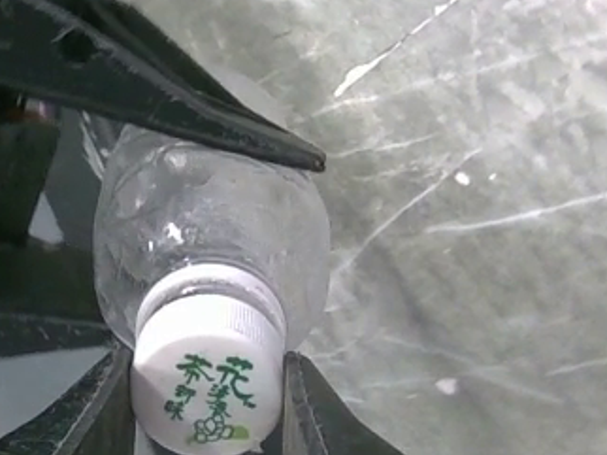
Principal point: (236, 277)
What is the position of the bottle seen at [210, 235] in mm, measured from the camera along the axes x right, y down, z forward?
(-6, -10, 169)

